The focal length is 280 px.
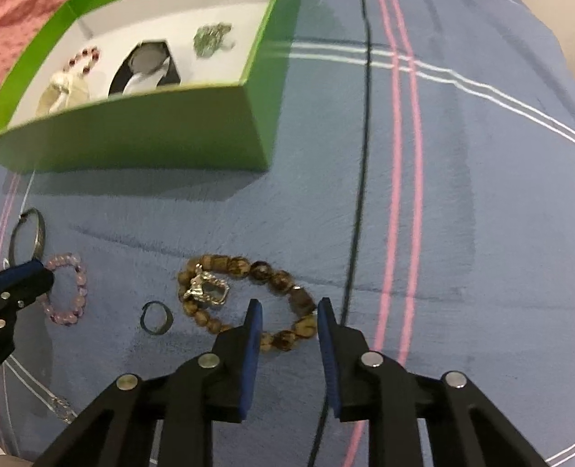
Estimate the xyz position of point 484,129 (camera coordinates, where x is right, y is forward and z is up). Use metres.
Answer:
(0.146, 0.160, 0.079)

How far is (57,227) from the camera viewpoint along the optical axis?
0.16 meters

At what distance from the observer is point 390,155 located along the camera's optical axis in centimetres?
15.9

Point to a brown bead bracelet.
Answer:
(233, 265)

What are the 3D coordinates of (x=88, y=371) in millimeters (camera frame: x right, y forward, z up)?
(-136, 137, -93)

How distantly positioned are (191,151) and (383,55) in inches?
6.46

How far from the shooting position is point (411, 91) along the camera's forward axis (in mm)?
170

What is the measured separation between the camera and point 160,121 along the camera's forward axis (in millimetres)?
113

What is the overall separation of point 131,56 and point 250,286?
19.6cm

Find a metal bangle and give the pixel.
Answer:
[41,231]

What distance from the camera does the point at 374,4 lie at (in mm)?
201

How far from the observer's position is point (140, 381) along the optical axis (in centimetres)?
6.5

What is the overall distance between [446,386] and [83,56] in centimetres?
40.7

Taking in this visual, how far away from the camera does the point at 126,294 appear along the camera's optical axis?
0.487 ft

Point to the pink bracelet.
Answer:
(81, 290)

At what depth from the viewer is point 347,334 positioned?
0.303 feet

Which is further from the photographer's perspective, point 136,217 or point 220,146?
point 136,217

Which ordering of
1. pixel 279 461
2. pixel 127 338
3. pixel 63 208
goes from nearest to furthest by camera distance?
1. pixel 279 461
2. pixel 127 338
3. pixel 63 208

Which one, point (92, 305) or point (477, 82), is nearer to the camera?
point (92, 305)

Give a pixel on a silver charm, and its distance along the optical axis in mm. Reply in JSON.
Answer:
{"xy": [205, 290], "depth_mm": 144}

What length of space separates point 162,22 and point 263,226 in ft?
0.83

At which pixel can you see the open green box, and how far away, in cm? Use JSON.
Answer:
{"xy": [137, 131], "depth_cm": 12.2}

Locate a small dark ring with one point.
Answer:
(144, 318)
